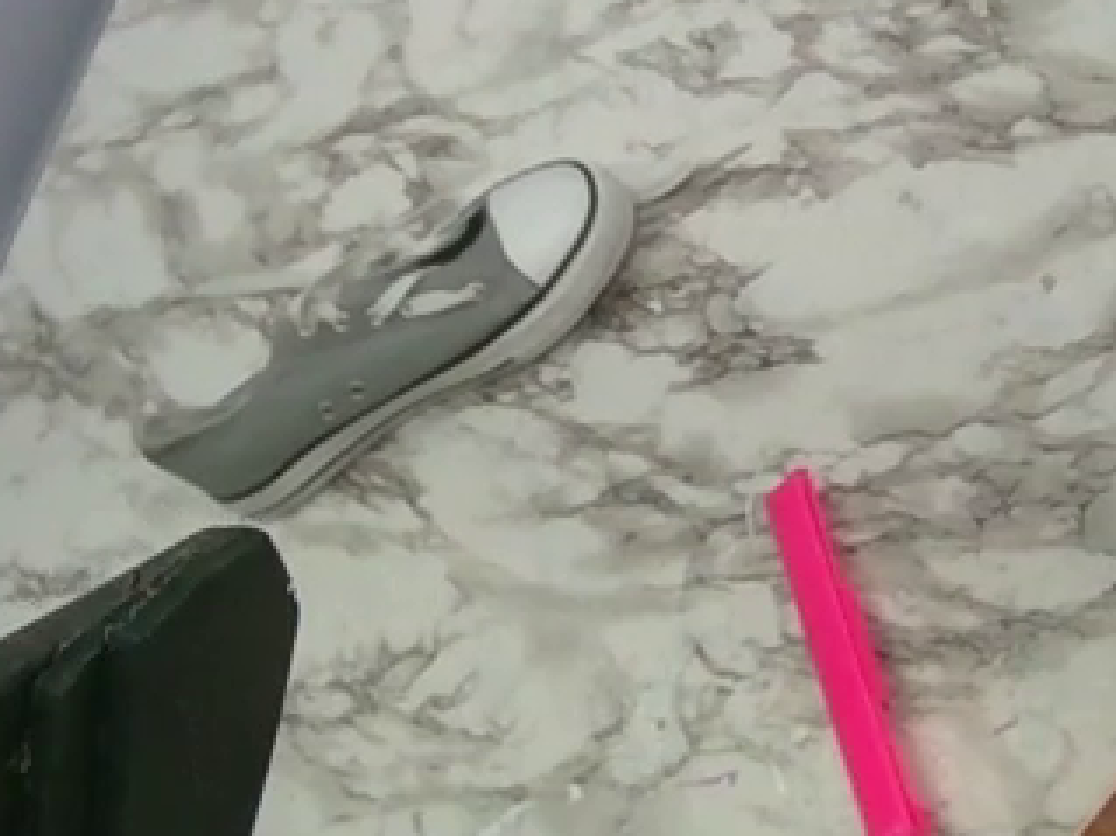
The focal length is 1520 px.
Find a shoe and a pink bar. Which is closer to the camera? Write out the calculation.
Shoe: at (470, 302), depth ≈ 69.8 cm
Pink bar: at (851, 669), depth ≈ 58.5 cm
Compare the depths: 58.5 < 69.8
Closer: pink bar
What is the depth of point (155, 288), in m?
0.853
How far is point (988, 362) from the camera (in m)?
0.636
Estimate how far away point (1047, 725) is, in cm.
56.7
